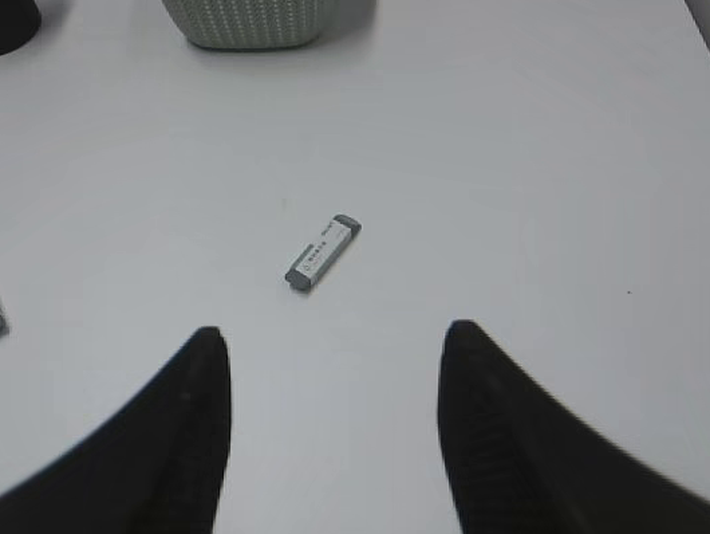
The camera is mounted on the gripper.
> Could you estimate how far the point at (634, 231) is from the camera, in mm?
420 millimeters
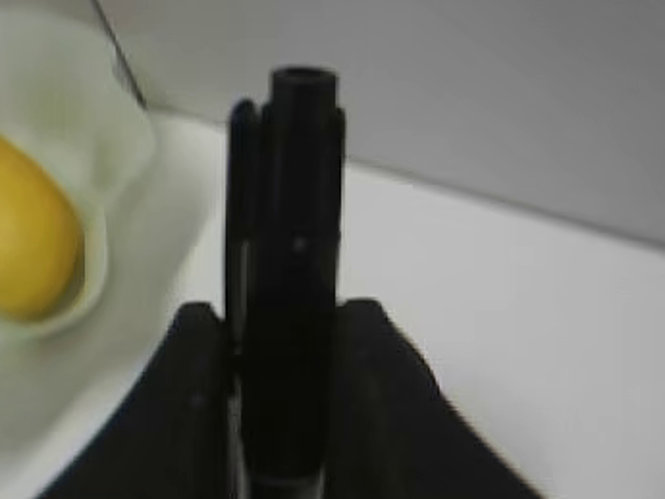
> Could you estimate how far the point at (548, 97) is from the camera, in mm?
354 millimeters
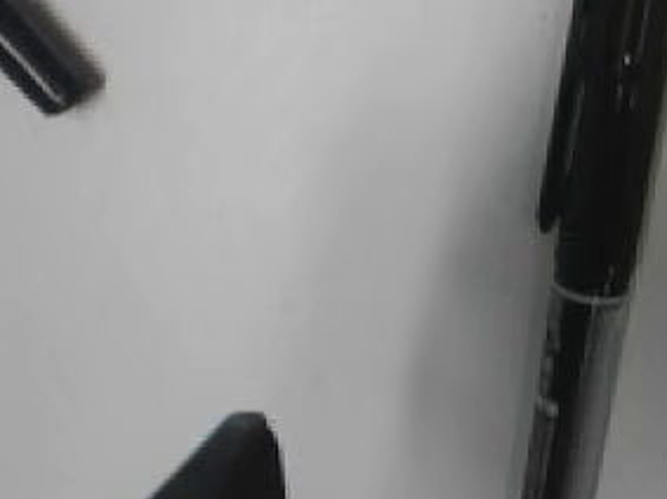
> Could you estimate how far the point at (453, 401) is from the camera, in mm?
169 millimeters
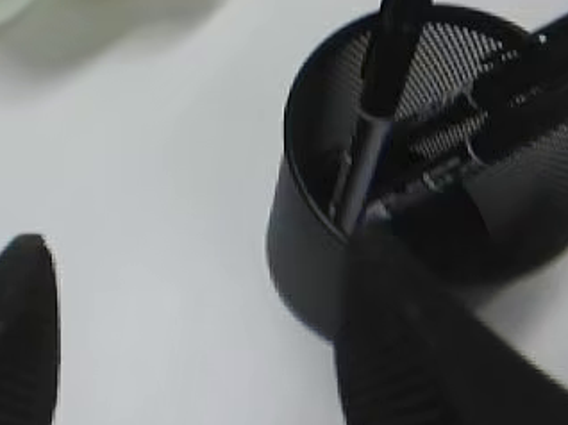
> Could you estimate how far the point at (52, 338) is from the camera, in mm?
115 millimeters
